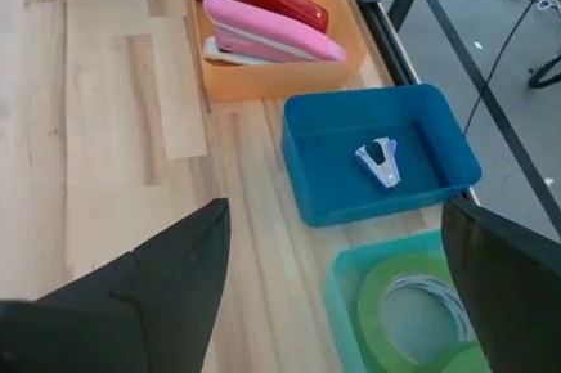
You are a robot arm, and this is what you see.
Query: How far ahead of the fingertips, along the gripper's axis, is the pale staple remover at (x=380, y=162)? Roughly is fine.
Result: Close to 34 centimetres.
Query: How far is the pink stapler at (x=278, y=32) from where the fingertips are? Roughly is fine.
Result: I estimate 38 centimetres.
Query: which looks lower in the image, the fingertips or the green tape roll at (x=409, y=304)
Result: In the image, the green tape roll at (x=409, y=304) appears lower than the fingertips.
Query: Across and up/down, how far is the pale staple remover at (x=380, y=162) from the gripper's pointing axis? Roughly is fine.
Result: The gripper should go 8 centimetres right and 13 centimetres down.
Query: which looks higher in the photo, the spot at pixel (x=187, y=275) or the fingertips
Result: In the photo, the fingertips appear higher than the spot at pixel (x=187, y=275).
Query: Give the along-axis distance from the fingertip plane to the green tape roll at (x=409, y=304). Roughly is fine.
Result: 22 centimetres in the pointing direction.
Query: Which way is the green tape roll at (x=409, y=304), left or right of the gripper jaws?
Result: Hmm, right.
